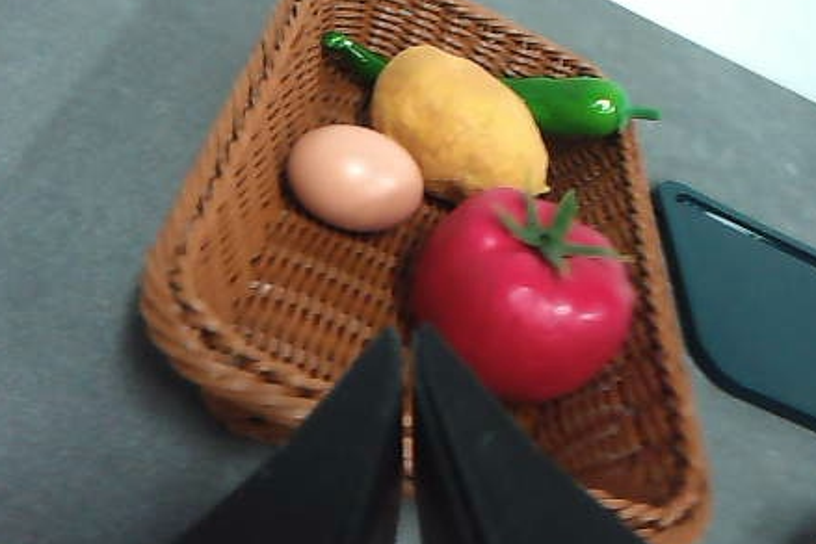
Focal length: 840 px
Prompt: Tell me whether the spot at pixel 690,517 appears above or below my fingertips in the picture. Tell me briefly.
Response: The spot at pixel 690,517 appears below the fingertips in the picture.

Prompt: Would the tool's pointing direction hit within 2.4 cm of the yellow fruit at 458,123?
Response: No.

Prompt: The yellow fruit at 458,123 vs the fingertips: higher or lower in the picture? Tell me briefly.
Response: In the picture, the yellow fruit at 458,123 appears higher than the fingertips.

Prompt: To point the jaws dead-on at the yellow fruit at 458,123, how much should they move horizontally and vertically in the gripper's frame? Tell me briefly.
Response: It's 2.1 cm right and 4.9 cm down.

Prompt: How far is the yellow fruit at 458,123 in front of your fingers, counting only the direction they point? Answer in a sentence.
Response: Along the tool axis, the yellow fruit at 458,123 sits beyond the tool tip by 24.8 cm.

